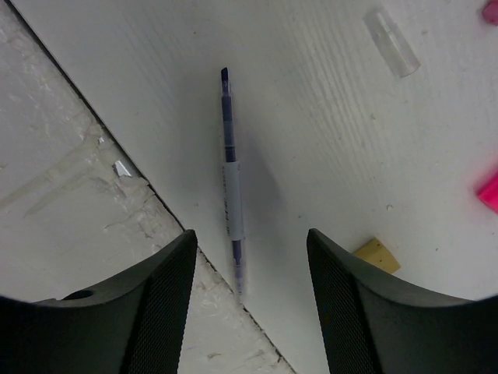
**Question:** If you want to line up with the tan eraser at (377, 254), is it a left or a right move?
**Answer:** right

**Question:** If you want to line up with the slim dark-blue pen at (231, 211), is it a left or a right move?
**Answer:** left

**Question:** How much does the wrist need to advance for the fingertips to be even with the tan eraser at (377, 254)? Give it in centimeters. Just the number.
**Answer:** 0.8

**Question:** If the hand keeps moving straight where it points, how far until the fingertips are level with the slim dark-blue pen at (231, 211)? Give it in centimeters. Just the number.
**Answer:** 2.2

